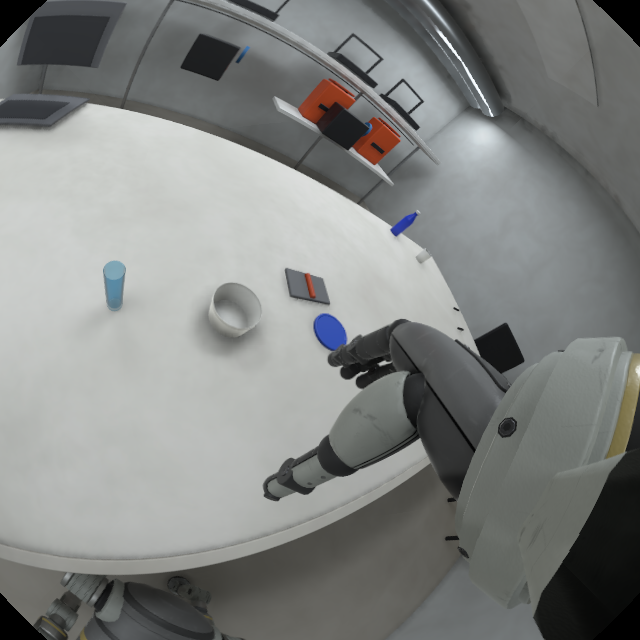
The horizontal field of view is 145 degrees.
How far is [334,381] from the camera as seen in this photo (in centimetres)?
56.8

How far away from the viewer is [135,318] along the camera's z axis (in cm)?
34.6

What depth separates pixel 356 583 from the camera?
876 millimetres

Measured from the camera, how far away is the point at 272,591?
0.66m

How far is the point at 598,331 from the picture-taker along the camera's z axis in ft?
4.58

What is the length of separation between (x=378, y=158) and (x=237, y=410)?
9.654 ft

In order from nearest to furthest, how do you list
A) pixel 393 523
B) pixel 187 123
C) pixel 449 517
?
pixel 393 523 → pixel 449 517 → pixel 187 123

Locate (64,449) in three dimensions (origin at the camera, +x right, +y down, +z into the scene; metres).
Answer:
(-0.344, 0.174, 0.181)

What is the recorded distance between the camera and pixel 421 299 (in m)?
1.21

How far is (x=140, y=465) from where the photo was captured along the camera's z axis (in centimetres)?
24.9

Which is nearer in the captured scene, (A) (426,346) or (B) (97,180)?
(A) (426,346)

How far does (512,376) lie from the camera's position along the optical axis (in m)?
2.12

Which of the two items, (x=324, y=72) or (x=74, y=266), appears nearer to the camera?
(x=74, y=266)

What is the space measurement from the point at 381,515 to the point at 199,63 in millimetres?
3343

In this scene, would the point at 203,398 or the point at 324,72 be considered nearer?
the point at 203,398

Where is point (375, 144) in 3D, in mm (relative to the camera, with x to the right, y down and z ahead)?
(598, -1891, 2231)

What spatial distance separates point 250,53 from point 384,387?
351.5cm

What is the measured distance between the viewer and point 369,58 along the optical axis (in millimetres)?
1898

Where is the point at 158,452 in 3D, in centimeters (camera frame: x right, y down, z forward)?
(-23.2, 19.0, 27.7)

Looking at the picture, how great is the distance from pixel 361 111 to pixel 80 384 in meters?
3.92

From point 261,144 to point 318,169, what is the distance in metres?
0.99

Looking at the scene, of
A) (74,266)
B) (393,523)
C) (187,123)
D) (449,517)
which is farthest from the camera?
(187,123)

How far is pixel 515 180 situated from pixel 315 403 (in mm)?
3486
